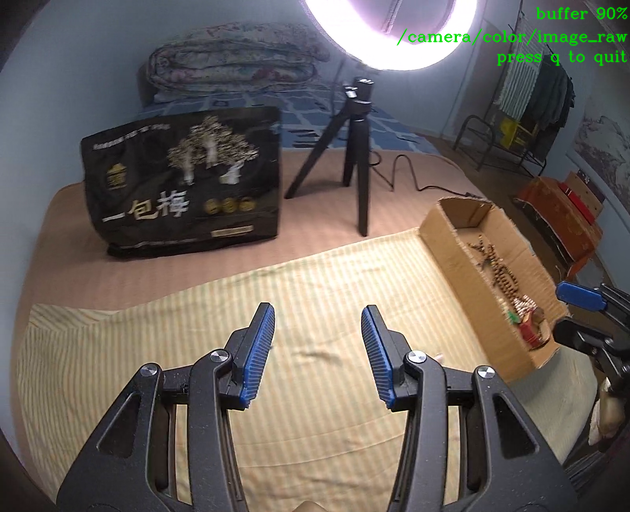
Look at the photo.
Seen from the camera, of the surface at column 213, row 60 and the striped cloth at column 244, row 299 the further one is the surface at column 213, row 60.
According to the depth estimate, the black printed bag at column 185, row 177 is 23 cm from the camera.
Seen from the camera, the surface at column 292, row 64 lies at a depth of 78 cm.
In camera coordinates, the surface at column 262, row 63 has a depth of 73 cm.
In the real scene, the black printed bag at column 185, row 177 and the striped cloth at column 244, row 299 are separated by 14 cm, point to point.
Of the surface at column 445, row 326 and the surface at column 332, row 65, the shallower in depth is the surface at column 445, row 326.
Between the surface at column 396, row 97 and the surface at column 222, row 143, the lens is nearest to the surface at column 222, row 143.
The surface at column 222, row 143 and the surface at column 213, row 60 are 80 cm apart.
